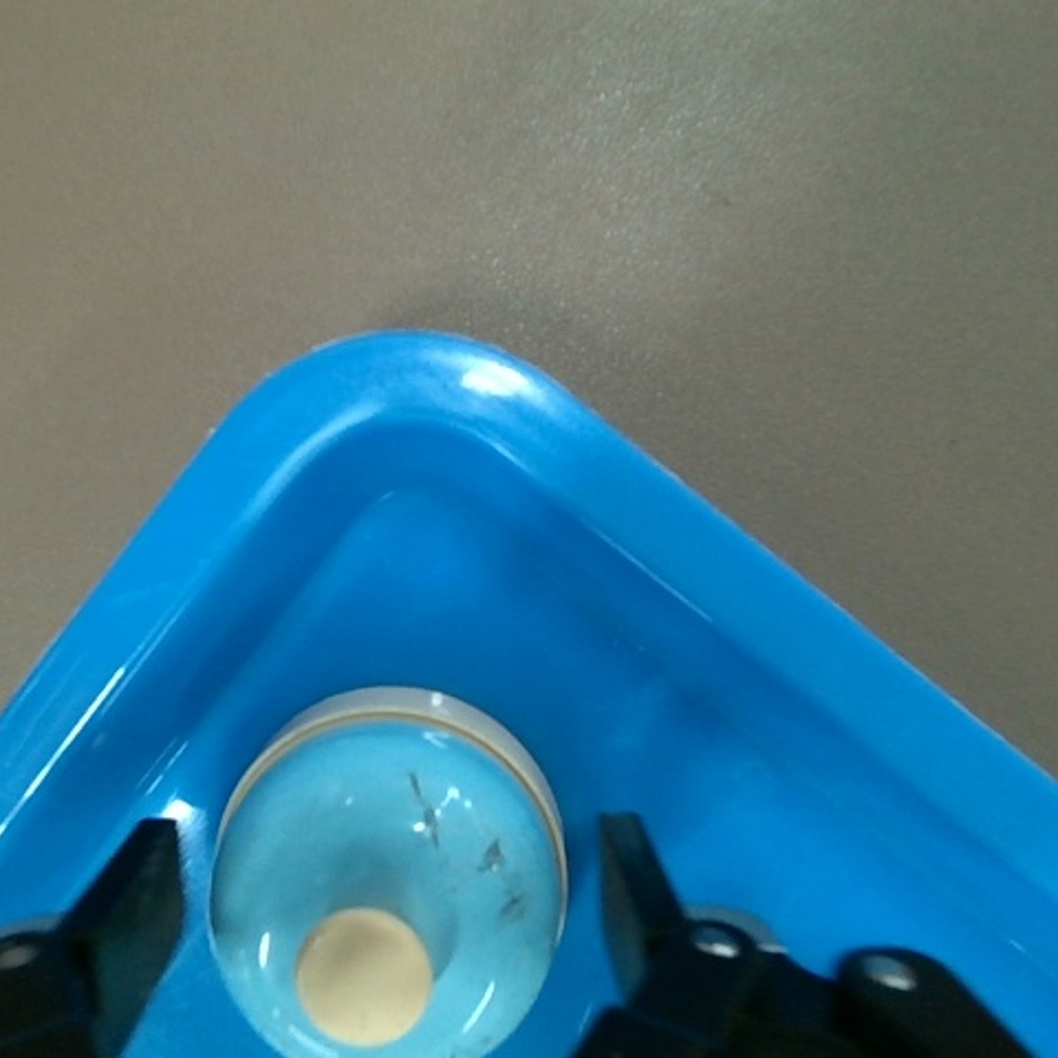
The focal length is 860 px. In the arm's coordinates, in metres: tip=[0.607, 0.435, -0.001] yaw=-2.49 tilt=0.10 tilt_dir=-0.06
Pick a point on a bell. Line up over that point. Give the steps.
Bell: pixel (391, 867)
Where the gripper would land: (389, 843)
Error right in the image ≈ 0.006 m
Error up in the image ≈ 0.011 m, ignoring height (the point only appears below the landing spot because of the viewpoint)
Image right, in the arm's axes = (cos(yaw), sin(yaw)) = (cos(-2.49), sin(-2.49)) = (-0.795, -0.606)
Image up, in the arm's axes = (-sin(yaw), cos(yaw)) = (0.606, -0.795)
Move = error right × image right + error up × image up = 0.006 × (-0.795, -0.606) + 0.011 × (0.606, -0.795) = (0.002, -0.012) m
Target = tip + move = (0.607, 0.435) + (0.002, -0.012) = (0.609, 0.423) m
Distance to move = √(0.002² + (-0.012)²) = 0.012 m
Already lined up (within 0.02 m)? 0.012 < 0.02, so yes
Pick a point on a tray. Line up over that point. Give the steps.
Tray: pixel (463, 430)
Where the gripper would land: (389, 843)
Error right in the image ≈ 0.017 m
Error up in the image ≈ 0.076 m
Image right, in the arm's axes = (cos(yaw), sin(yaw)) = (cos(-2.49), sin(-2.49)) = (-0.795, -0.606)
Image up, in the arm's axes = (-sin(yaw), cos(yaw)) = (0.606, -0.795)
Move = error right × image right + error up × image up = 0.017 × (-0.795, -0.606) + 0.076 × (0.606, -0.795) = (0.033, -0.071) m
Target = tip + move = (0.607, 0.435) + (0.033, -0.071) = (0.640, 0.364) m
Distance to move = √(0.033² + (-0.071)²) = 0.078 m
Already lined up (within 0.02 m)? 0.078 ≥ 0.02, so no
